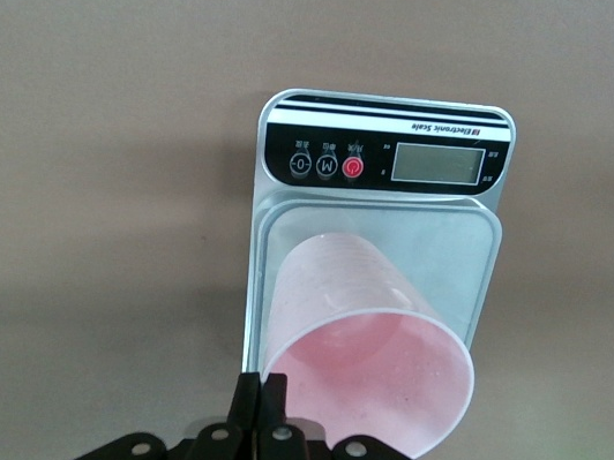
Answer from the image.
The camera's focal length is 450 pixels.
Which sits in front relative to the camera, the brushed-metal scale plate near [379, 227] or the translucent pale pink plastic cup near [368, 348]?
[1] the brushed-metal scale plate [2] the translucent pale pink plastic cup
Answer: [2]
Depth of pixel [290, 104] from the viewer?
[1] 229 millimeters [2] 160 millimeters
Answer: [1]
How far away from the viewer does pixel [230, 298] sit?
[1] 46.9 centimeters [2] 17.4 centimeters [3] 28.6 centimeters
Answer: [3]
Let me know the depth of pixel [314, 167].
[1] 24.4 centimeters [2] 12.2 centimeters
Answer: [1]
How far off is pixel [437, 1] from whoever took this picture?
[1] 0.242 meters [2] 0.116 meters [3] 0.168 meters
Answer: [1]
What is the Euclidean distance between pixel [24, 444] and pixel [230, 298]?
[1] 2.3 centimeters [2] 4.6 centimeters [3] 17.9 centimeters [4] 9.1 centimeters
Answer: [3]
